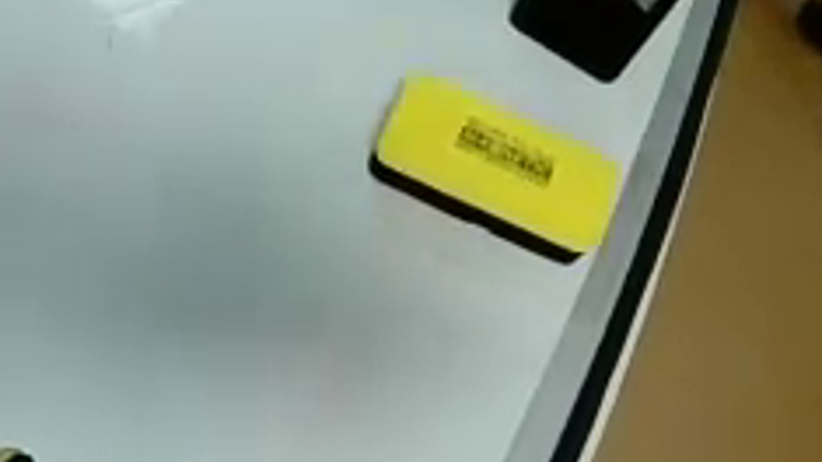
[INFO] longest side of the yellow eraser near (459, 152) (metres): 0.108
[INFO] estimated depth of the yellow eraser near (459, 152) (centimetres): 32.8
